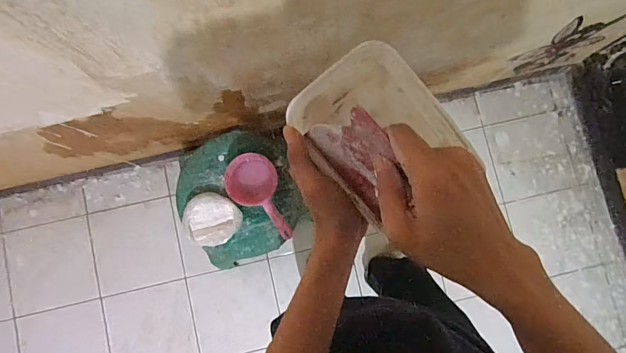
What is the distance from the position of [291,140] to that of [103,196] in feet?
4.16

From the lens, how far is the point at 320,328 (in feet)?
1.26

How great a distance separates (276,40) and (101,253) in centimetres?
110.9

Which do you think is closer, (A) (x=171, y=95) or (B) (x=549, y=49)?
(A) (x=171, y=95)

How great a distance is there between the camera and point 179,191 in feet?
3.83

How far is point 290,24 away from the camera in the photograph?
0.67 metres

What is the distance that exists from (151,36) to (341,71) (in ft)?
1.23

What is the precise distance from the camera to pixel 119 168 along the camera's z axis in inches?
54.06

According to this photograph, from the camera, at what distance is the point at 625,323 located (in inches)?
57.04

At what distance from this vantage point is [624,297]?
145.0 centimetres

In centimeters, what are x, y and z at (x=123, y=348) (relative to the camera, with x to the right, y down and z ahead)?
(-67.4, 61.2, 136.4)

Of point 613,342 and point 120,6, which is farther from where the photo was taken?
point 613,342

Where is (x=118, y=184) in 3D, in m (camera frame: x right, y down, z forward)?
(-0.706, 0.027, 1.387)

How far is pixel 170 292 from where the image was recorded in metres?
1.39

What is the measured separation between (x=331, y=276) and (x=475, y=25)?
73.8cm

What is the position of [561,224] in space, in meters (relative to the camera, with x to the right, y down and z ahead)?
(0.960, 0.185, 1.480)

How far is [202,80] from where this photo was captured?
80.1cm

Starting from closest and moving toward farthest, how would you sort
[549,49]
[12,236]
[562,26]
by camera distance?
[562,26]
[549,49]
[12,236]

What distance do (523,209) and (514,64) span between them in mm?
558

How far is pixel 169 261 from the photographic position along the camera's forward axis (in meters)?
1.40

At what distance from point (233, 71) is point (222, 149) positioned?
0.41m

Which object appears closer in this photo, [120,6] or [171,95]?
[120,6]

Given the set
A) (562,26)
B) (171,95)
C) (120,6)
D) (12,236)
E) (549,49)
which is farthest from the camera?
(12,236)
